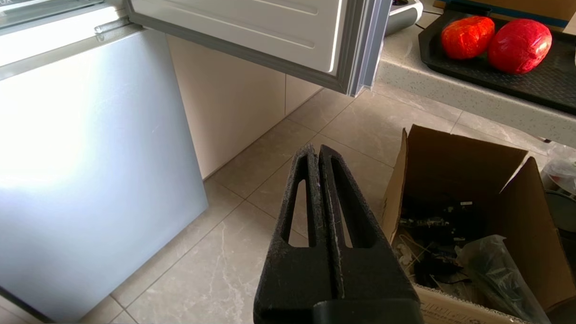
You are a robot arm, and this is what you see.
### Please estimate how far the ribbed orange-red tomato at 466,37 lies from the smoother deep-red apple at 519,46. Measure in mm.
around 77 mm

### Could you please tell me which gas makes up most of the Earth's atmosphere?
Nitrogen makes up most of the Earth's atmosphere.

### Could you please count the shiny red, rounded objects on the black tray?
There are two shiny red, rounded objects on the black tray.

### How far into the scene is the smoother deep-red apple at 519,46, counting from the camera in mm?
around 475 mm

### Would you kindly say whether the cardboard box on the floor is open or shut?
The cardboard box is open at the top.

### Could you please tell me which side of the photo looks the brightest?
The left side looks the brightest, with a strong white glare there.

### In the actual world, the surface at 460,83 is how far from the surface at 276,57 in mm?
around 319 mm

